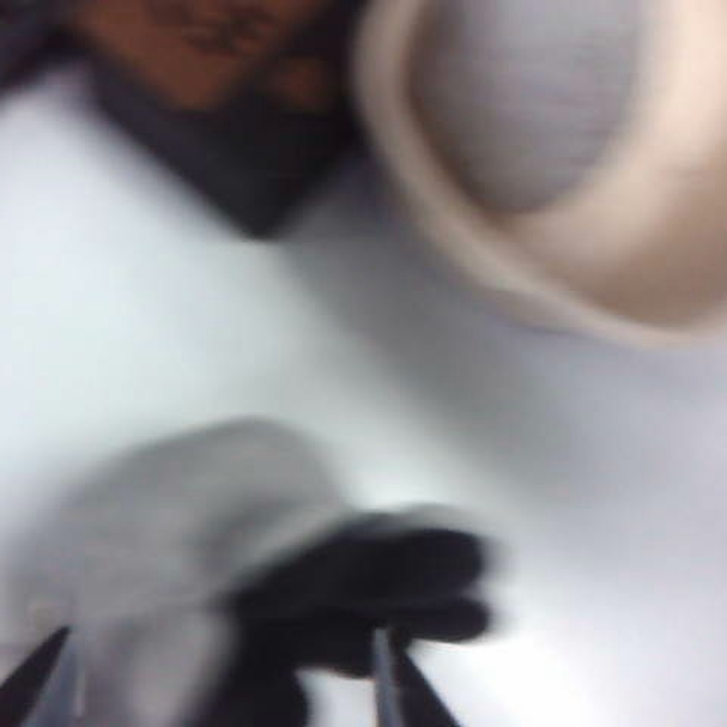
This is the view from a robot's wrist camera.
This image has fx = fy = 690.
Prompt: I need the approach-axis distance from the fingertips to the beige bowl located at (647, 253). Report lengths in inches.
Response: 5.0 inches

Prompt: Find how much the beige bowl located at (647, 253) is above or below the end effector axis, per the wrist camera. Report lengths in inches.
Response: up by 0.4 inches

Prompt: what sideways move puts the gripper in line with the beige bowl located at (647, 253)? Report lengths in inches.
Response: right by 4.4 inches

